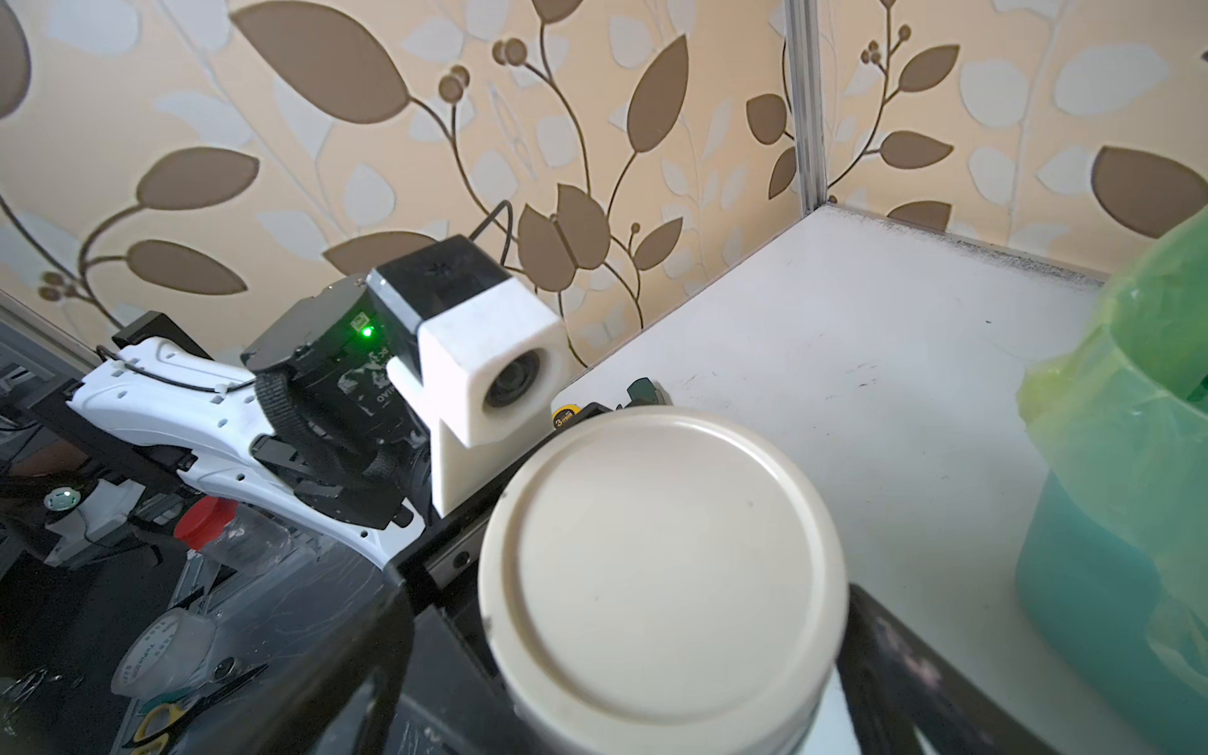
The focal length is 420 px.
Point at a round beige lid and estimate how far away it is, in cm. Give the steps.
Position in the image: (664, 580)
Edges: (479, 580), (845, 580)
Span in the image = 845 − 479 = 366 px
Physical span ≈ 8.2 cm
Distance = focal length × physical span ÷ span in the image = 420 × 8.2 ÷ 366 = 9.4 cm
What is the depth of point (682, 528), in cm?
11.0
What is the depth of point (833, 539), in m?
0.095
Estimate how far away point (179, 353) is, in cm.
29.8
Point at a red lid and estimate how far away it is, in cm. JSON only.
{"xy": [203, 523], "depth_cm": 62.1}
